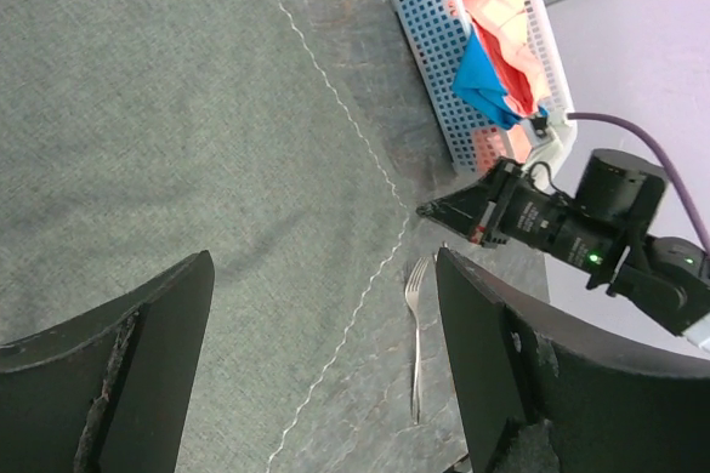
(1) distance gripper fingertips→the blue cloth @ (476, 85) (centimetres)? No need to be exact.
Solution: 44
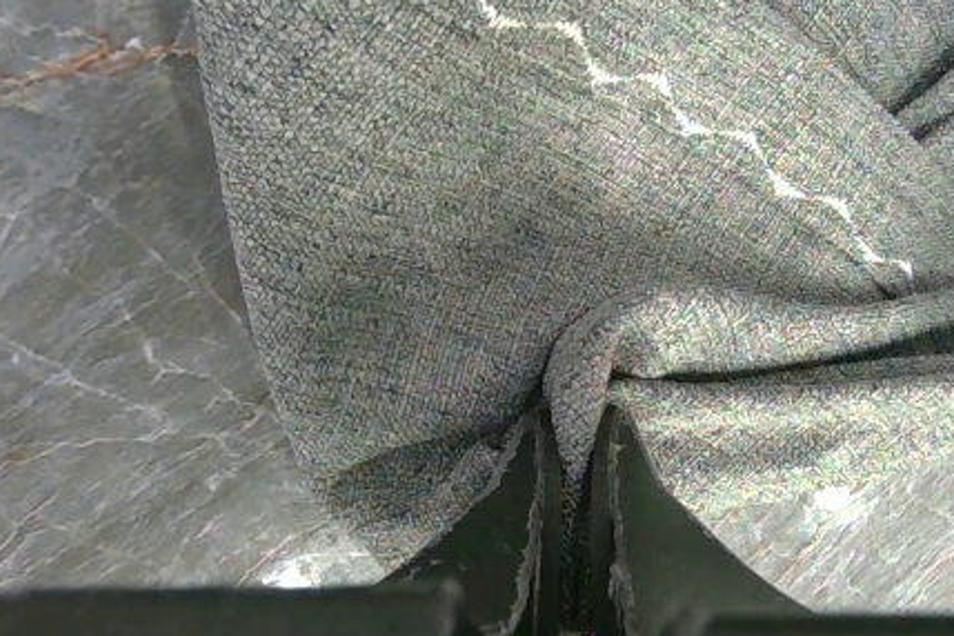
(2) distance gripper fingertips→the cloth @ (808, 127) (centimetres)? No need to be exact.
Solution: 7
